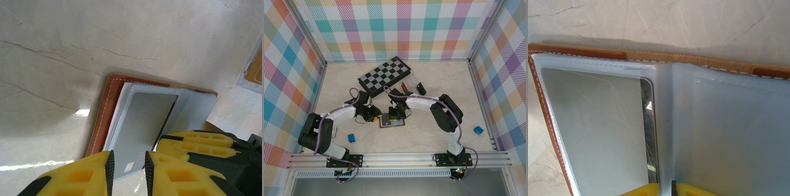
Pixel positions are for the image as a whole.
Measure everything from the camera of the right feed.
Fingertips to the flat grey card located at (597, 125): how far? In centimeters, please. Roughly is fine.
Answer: 4 cm
